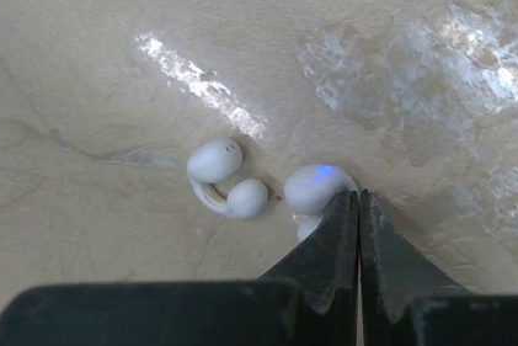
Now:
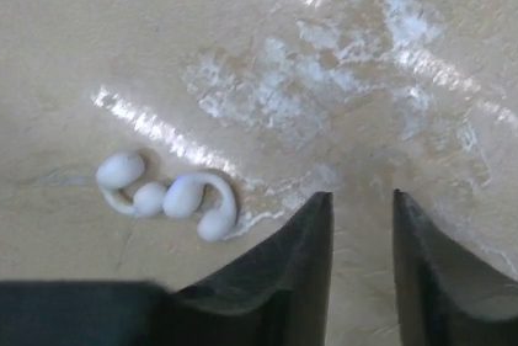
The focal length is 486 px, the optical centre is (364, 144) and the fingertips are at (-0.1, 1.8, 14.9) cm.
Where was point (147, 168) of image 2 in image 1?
[245, 160]
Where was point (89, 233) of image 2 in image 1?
[167, 225]
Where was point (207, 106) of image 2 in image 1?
[325, 95]
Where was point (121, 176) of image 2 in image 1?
[217, 170]
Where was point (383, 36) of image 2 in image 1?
out of view
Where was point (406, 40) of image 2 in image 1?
out of view
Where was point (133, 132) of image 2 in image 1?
[232, 115]
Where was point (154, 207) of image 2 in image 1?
[251, 209]
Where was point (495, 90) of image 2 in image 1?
out of view
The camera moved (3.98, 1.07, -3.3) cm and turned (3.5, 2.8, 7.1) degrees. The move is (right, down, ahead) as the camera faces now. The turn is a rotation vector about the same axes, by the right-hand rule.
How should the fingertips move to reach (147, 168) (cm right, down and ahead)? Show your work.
Same point in image 1: (245, 160)
Lens distortion: small
With the camera's turn undone = (245, 160) rotated by (-3.5, -2.8, -7.1) degrees = (224, 207)
Parallax in x = 224 − 147 = 77 px
Pixels from centre = 224 − 364 = -140 px
Depth = (focal length × move right − pixels from centre × move ahead) / parallax = (486 × 3.98 − (-140) × (-3.3)) / 77 = (1934.28 − 462) / 77 = 1472.28 / 77 = 19.1 cm
Right of the camera = (x − centre x) × depth / focal length = (147 − 364) × 19.1 / 486 = -8.5 cm
Down from the camera = (y − centre y) × depth / focal length = (168 − 144) × 19.1 / 486 = 0.9 cm
Offset = (right, down, depth) − fingertips = (-8.5, 0.9, 19.1) − (-0.1, 1.8, 14.9) = (-8.4, -0.9, 4.2) cm
Is that point where the fingertips would close? no
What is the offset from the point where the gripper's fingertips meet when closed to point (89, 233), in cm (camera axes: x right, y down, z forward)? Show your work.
Same point in image 1: (167, 225)
Lens distortion: small
With the camera's turn undone = (167, 225) rotated by (-3.5, -2.8, -7.1) degrees = (150, 284)
Parallax in x = 150 − 89 = 61 px
Pixels from centre = 150 − 364 = -214 px
Depth = (focal length × move right − pixels from centre × move ahead) / parallax = (486 × 3.98 − (-214) × (-3.3)) / 61 = (1934.28 − 706.2) / 61 = 1228.08 / 61 = 20.1 cm
Right of the camera ≈ -11.6 cm
Down from the camera ≈ 3.7 cm
Offset = (right, down, depth) − fingertips = (-11.6, 3.7, 20.1) − (-0.1, 1.8, 14.9) = (-11.5, 1.9, 5.2) cm
Is that point where the fingertips would close? no
